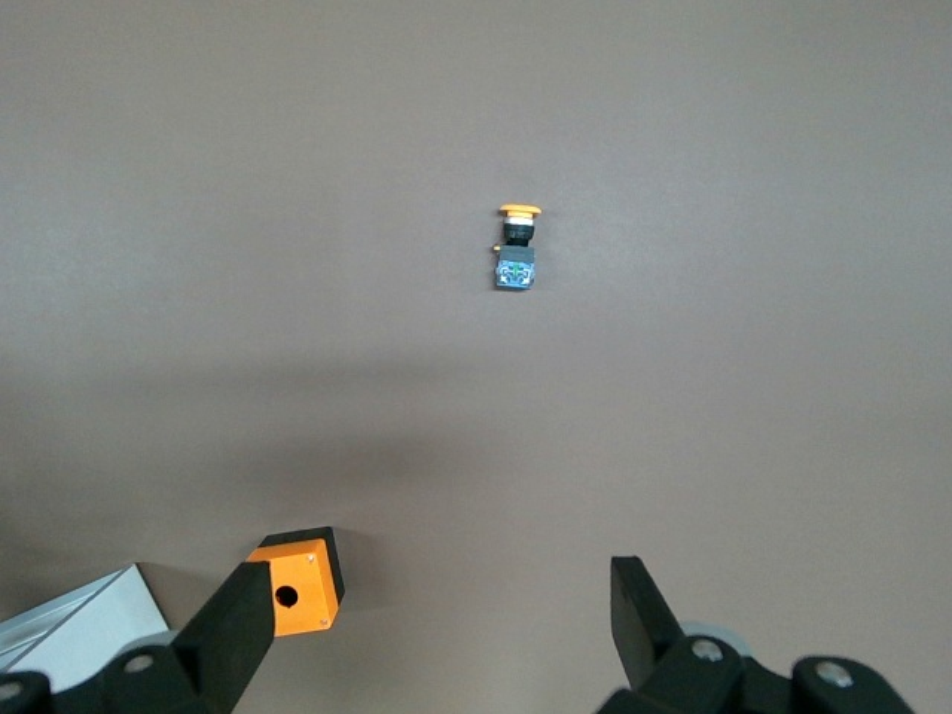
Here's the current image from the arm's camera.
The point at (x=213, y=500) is 0.0 centimetres above the work surface.
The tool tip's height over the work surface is 41.2 centimetres.
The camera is 56.6 centimetres above the work surface.
